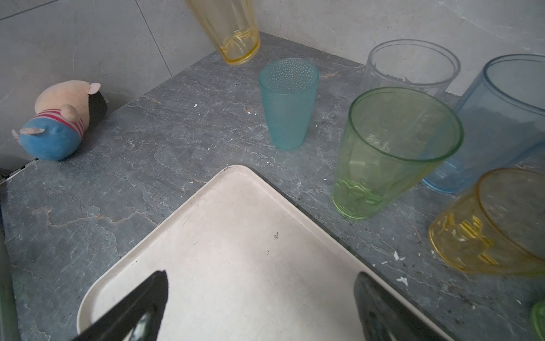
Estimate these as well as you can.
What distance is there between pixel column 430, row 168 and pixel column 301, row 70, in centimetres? My estimate is 19.3 cm.
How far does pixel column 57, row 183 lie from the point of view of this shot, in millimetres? Maybe 352 mm.
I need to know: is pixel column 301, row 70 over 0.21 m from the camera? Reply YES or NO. YES
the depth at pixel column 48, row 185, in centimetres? That's 35.2 cm.
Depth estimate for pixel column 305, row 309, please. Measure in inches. It's about 8.2 in away.
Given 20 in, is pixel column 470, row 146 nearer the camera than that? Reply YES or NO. YES
